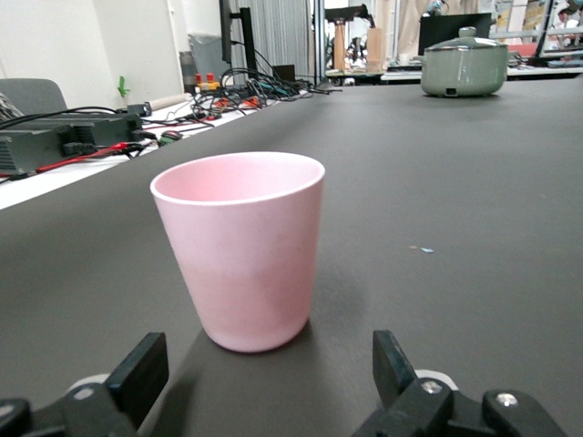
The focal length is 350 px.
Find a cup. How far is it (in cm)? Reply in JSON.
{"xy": [240, 213], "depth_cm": 12.8}
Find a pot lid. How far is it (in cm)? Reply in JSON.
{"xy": [466, 41], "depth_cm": 108.3}
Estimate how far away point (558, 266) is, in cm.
22.3
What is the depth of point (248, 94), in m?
1.282
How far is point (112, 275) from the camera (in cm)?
24.2
